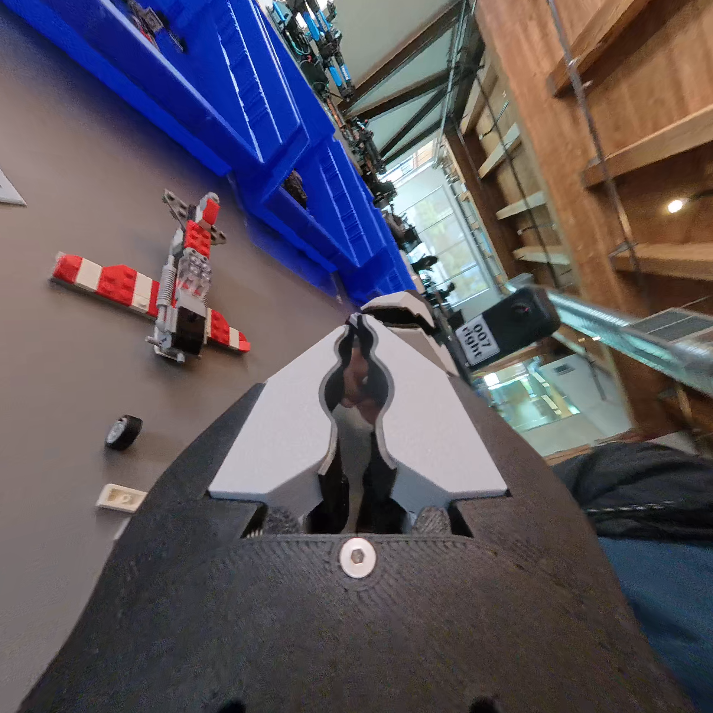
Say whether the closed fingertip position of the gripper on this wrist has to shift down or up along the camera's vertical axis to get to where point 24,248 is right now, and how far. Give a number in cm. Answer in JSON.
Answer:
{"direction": "up", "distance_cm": 3.3}

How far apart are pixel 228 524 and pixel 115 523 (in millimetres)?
102

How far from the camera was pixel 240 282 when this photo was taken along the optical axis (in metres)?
0.271

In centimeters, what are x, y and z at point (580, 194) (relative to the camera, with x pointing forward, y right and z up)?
(404.2, 302.8, 219.0)

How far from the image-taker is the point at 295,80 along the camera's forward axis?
1.515 ft

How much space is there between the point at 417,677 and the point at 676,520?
0.356 m

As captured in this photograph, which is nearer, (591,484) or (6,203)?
(6,203)

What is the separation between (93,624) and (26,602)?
0.286 feet

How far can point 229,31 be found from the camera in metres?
0.351

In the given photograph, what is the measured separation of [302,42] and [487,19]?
359.2 cm

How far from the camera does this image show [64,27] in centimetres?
19.0

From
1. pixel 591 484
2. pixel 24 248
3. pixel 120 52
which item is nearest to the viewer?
pixel 24 248

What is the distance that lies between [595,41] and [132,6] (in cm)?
441.8

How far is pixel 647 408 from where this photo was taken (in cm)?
433.1

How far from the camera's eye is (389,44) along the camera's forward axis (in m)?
4.156

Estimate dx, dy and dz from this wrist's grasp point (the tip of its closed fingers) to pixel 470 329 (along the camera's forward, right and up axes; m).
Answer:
(0.133, 0.108, 0.010)

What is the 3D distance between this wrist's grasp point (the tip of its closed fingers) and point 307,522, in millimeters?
150

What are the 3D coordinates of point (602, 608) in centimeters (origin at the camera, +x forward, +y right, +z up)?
(4.8, 3.9, -4.0)

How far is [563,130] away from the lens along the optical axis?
12.713ft

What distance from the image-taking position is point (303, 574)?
4.8 cm

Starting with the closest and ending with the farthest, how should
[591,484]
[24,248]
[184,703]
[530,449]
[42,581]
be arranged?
1. [184,703]
2. [530,449]
3. [42,581]
4. [24,248]
5. [591,484]

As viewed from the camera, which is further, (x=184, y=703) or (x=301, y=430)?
(x=301, y=430)

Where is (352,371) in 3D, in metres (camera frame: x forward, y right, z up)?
(0.257, -0.004, -0.013)

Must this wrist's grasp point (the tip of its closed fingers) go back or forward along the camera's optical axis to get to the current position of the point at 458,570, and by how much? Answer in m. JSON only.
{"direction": "back", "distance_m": 0.104}

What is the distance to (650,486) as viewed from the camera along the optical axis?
0.290m

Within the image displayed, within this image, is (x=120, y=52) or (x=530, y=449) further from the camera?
(x=120, y=52)

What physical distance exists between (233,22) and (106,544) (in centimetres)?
52.2
